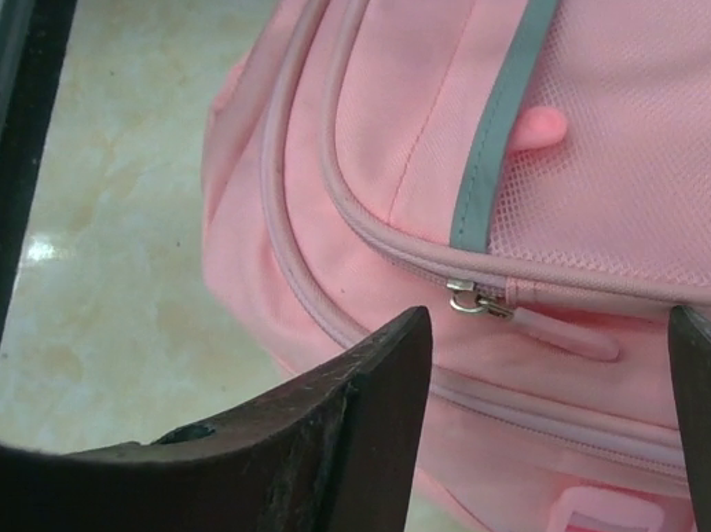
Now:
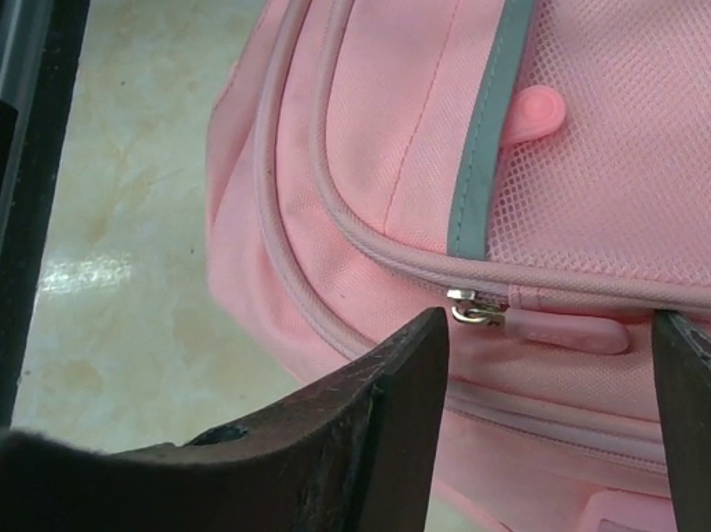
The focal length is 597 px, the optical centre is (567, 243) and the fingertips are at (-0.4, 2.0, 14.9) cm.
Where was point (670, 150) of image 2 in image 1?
[660, 168]
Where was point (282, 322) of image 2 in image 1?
[280, 312]
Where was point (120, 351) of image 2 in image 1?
[101, 338]
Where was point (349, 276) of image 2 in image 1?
[351, 270]
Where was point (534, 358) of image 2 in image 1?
[523, 351]
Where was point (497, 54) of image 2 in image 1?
[505, 72]
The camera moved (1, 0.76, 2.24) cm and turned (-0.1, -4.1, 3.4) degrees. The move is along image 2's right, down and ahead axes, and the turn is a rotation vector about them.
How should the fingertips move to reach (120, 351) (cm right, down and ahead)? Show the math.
Match in image 1: (101, 338)
Lens distortion: small
Corrected for the turn = (101, 338) rotated by (0.1, 4.1, -3.4) degrees = (172, 357)
Shift in x = 172 - 120 = 52 px
Pixels from centre = 172 - 567 = -395 px
Depth = (focal length · move right - pixels from centre · move ahead) / shift = (597 · 1 - (-395) · 2.24) / 52 = (597 - (-884.8)) / 52 = 1481.8 / 52 = 28.5 cm
Right of the camera ≈ -21.7 cm
Down from the camera ≈ 5.2 cm
Offset = (right, down, depth) - fingertips = (-21.7, 5.2, 28.5) - (-0.4, 2.0, 14.9) = (-21.3, 3.2, 13.6) cm
Between the fingers? no
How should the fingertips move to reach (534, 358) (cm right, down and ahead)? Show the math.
Match in image 1: (523, 351)
Lens distortion: small
Corrected for the turn = (523, 351) rotated by (0.1, 4.1, -3.4) degrees = (572, 351)
Shift in x = 572 - 534 = 38 px
Pixels from centre = 572 - 567 = 5 px
Depth = (focal length · move right - pixels from centre · move ahead) / shift = (597 · 1 - 5 · 2.24) / 38 = (597 - 11.2) / 38 = 585.8 / 38 = 15.4 cm
Right of the camera = (x - centre x) · depth / focal length = (534 - 567) · 15.4 / 597 = -0.9 cm
Down from the camera = (y - centre y) · depth / focal length = (358 - 243) · 15.4 / 597 = 3.0 cm
Offset = (right, down, depth) - fingertips = (-0.9, 3.0, 15.4) - (-0.4, 2.0, 14.9) = (-0.5, 1.0, 0.5) cm
Between the fingers? yes
